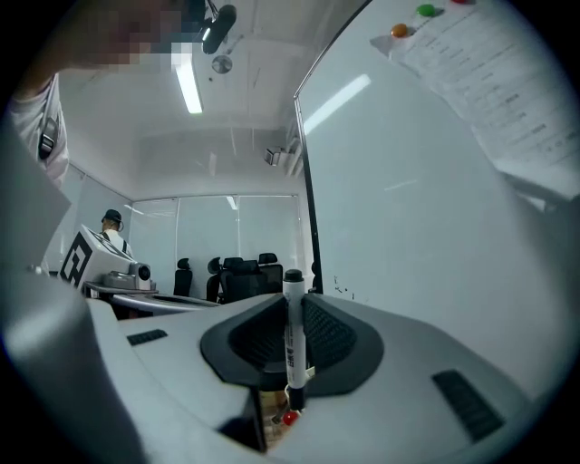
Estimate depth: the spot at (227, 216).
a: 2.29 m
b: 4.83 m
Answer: a: 2.29 m
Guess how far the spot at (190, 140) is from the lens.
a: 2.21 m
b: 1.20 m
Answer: a: 2.21 m
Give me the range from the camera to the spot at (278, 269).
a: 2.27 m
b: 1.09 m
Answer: a: 2.27 m
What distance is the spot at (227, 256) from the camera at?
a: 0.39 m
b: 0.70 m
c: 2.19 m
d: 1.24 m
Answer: c: 2.19 m
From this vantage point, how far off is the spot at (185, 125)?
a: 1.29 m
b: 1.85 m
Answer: b: 1.85 m
